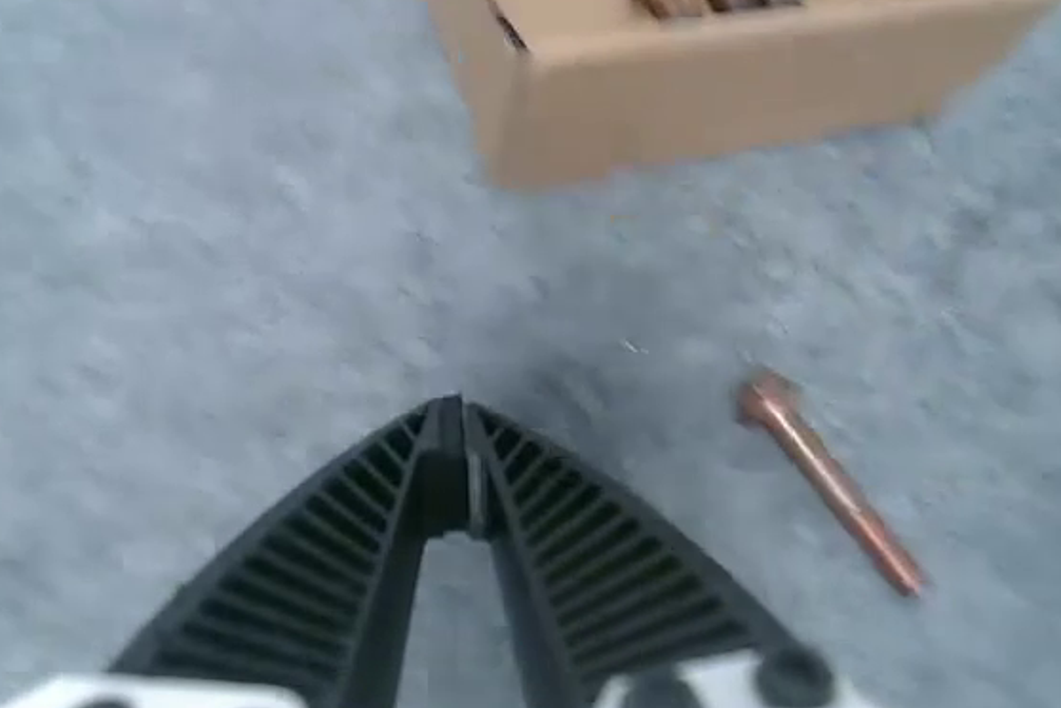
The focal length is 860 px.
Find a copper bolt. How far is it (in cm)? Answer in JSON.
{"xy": [767, 398], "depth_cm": 25.1}
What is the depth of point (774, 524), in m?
0.248
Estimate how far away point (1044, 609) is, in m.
0.250
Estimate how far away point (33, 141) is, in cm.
26.7
